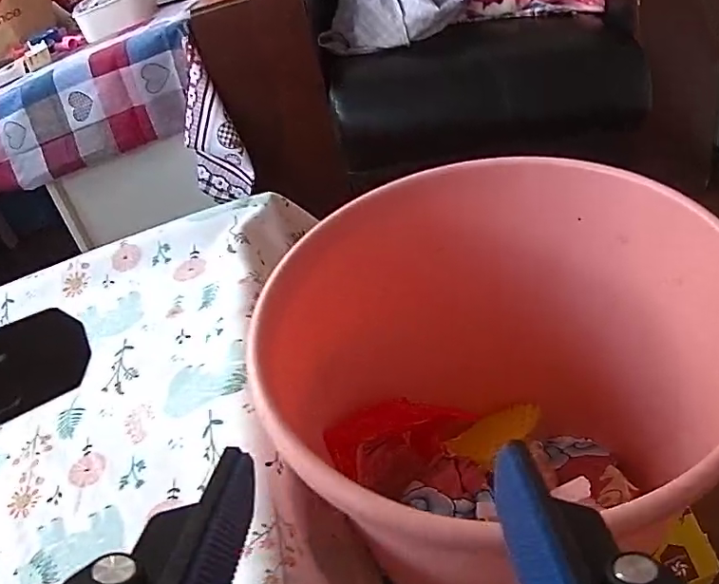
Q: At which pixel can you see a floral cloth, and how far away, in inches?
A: column 144, row 366, 12.1 inches
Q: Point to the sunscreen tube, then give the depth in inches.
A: I can't tell, because I don't see any sunscreen tube.
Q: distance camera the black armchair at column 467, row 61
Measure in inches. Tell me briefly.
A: Depth: 35.9 inches.
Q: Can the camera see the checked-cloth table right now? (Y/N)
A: Y
